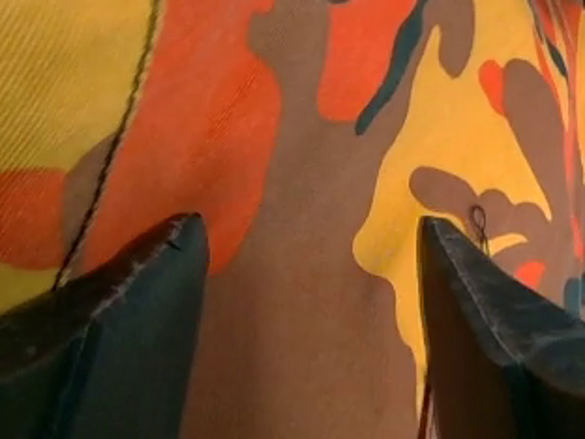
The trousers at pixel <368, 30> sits 19.4 centimetres from the camera.
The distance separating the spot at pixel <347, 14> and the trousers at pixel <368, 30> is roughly 1.1 centimetres.
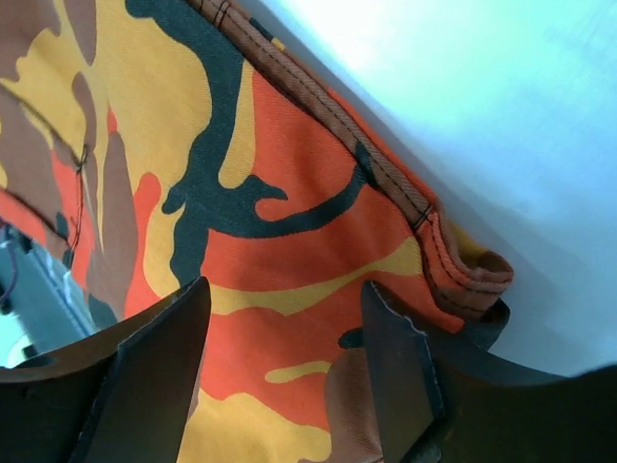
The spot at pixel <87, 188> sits 22.0 centimetres from the camera.
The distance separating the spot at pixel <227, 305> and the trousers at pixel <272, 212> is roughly 4.6 centimetres.
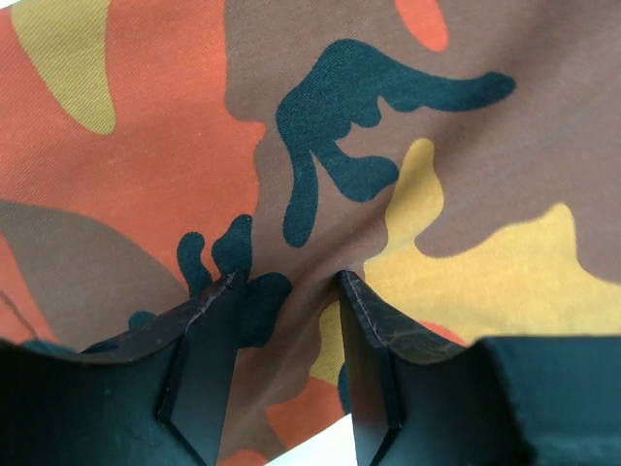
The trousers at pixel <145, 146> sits 13.2 centimetres from the camera.
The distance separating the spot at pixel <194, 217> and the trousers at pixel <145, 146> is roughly 3.0 centimetres.
